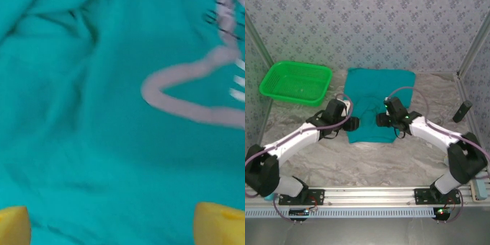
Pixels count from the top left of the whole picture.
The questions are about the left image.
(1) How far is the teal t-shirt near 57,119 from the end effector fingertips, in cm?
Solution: Something like 13.6 centimetres.
